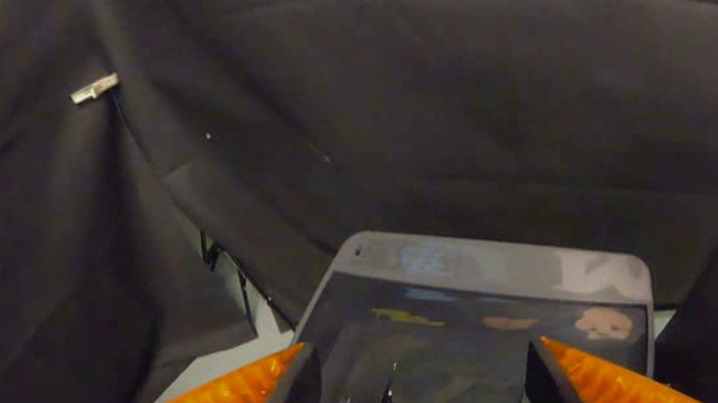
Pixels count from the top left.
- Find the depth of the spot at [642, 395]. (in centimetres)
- around 9.1 cm
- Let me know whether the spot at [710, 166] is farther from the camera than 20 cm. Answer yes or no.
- yes
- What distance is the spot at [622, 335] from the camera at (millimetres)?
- around 311 mm
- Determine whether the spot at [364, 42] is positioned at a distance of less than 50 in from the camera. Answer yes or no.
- yes
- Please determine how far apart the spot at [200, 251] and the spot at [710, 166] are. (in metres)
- around 1.243 m
